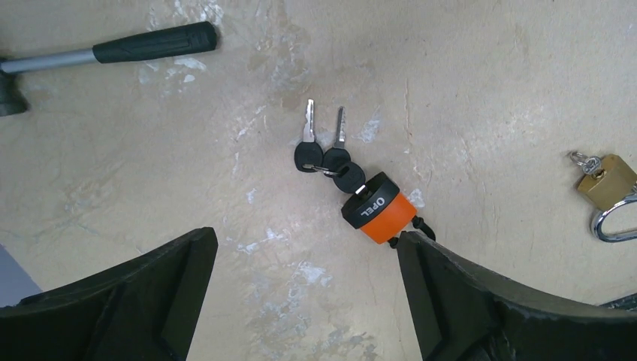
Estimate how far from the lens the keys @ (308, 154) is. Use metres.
0.249

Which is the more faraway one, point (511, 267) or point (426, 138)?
point (511, 267)

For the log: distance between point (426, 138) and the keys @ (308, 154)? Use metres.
0.092

